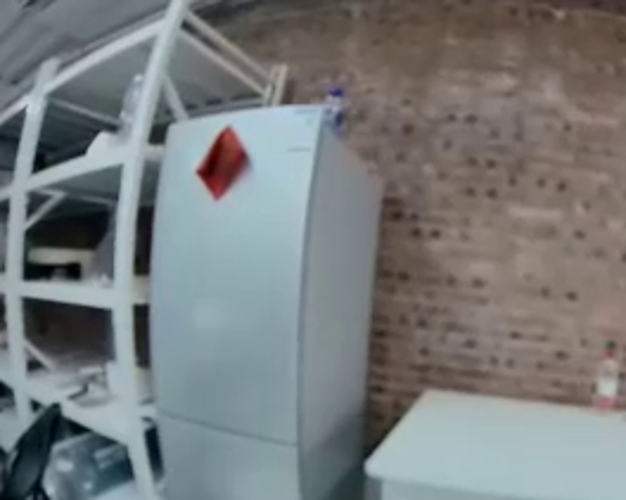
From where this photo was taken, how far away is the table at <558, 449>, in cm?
62.1 cm
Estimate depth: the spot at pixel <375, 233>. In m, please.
1.340 m
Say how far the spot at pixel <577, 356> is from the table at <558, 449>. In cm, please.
53.6 cm
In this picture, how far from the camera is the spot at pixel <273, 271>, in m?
0.917 m
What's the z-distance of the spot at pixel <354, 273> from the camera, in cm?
118.6 cm
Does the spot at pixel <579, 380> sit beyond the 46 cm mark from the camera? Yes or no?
yes
